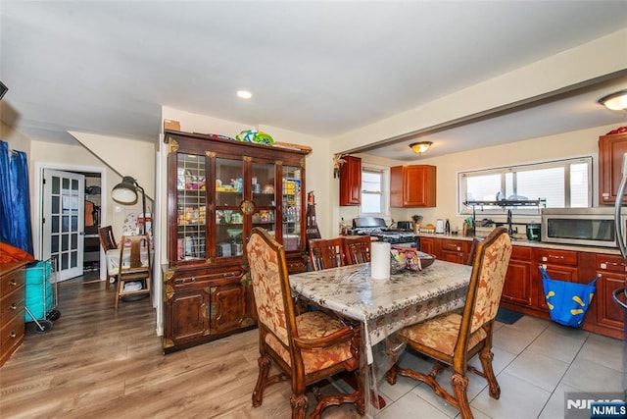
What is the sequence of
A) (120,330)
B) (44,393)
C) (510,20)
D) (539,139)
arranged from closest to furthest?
(510,20)
(44,393)
(120,330)
(539,139)

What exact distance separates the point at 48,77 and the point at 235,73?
1.61 metres

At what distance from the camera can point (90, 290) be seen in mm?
4137

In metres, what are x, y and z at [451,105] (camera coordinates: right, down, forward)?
(1.31, -0.99, 2.43)

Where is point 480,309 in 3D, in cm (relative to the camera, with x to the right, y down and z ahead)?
(98, 58, 149)

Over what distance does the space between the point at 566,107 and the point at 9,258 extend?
582 cm

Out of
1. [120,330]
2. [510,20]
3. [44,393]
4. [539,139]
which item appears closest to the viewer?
[510,20]

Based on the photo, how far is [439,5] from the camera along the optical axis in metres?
1.38

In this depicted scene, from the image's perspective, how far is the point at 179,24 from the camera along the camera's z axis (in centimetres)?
153

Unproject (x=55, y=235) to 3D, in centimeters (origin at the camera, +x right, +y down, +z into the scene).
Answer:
(-448, 46, 442)

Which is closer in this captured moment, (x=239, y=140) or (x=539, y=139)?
(x=239, y=140)

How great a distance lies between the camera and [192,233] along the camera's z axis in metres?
2.60

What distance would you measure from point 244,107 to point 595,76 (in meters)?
2.82

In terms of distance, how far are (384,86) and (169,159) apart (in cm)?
210

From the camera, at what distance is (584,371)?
205 centimetres

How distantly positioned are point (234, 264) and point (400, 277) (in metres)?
1.67

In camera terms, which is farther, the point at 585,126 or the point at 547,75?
the point at 585,126

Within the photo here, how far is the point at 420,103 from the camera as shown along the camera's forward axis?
2.64 meters

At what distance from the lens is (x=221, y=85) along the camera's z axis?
229 centimetres

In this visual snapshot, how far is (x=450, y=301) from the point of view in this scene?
1938 mm

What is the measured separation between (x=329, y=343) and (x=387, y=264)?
78cm

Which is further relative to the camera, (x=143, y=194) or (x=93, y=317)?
(x=143, y=194)

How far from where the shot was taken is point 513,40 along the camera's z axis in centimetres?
166
